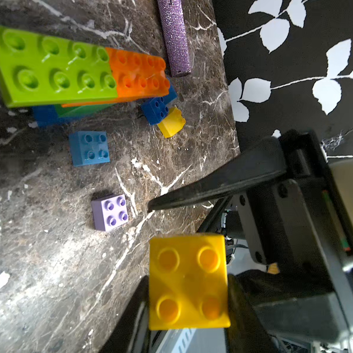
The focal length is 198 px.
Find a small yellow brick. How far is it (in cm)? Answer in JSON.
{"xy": [171, 122], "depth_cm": 32.0}
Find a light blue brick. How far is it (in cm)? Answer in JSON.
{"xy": [89, 148], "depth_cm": 20.4}
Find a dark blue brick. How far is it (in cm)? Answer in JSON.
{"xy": [155, 109], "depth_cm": 29.3}
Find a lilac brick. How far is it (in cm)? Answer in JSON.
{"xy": [110, 212], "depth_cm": 21.8}
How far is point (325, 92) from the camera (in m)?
0.567
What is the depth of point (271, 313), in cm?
9.3
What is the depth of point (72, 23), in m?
0.217
